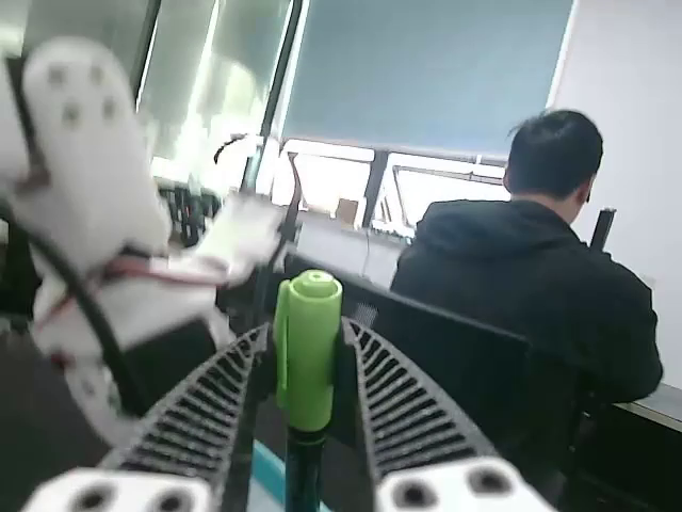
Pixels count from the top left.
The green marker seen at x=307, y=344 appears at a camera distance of 0.12 m.
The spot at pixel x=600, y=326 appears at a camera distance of 0.76 m.
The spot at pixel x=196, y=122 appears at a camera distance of 3.14 m.
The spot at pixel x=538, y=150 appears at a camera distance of 0.90 m.
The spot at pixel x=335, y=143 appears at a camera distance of 2.97 m.
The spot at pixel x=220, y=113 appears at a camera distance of 3.22 m.
